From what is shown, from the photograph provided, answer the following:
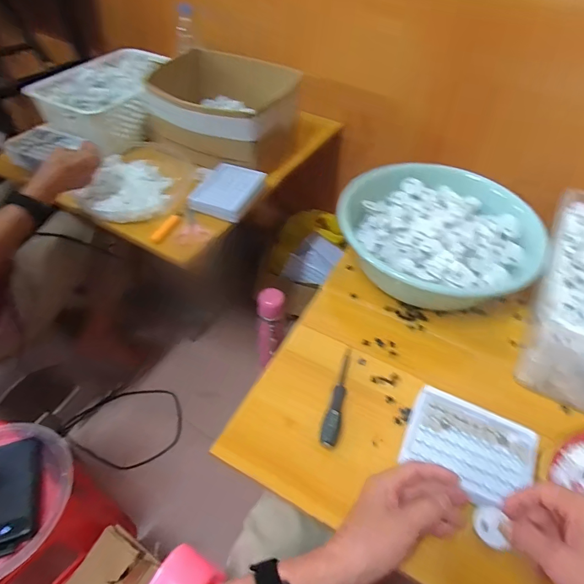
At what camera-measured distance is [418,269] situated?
594mm

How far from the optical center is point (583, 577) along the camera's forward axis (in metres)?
0.283

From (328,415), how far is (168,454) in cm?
57.3

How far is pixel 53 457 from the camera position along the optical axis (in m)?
0.625

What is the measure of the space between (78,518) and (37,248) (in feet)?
1.554

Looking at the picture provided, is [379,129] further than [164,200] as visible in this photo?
Yes

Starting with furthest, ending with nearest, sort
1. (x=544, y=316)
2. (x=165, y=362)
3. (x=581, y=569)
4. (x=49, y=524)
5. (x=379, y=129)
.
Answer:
(x=165, y=362) → (x=379, y=129) → (x=49, y=524) → (x=544, y=316) → (x=581, y=569)

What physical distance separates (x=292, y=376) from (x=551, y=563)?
300mm

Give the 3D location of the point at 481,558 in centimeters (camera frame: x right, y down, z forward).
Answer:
(19.7, 27.7, 42.3)

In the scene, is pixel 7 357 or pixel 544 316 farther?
pixel 7 357

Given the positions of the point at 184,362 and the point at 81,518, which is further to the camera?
the point at 184,362

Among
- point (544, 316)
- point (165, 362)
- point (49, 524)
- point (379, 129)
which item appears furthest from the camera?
point (165, 362)

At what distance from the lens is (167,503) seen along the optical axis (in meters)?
0.872

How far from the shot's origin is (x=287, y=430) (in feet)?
1.554

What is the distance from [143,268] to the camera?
1.000m

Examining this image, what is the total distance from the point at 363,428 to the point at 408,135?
2.219 feet

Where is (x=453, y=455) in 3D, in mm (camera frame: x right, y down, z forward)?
(178, 181, 450)

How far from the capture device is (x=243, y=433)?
464 mm

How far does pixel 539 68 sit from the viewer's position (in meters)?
0.658

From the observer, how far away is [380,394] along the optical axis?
526 mm

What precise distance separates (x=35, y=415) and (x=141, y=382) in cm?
23.4

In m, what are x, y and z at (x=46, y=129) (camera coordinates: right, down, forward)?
(-0.462, -0.306, 0.766)

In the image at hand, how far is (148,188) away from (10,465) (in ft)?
1.657
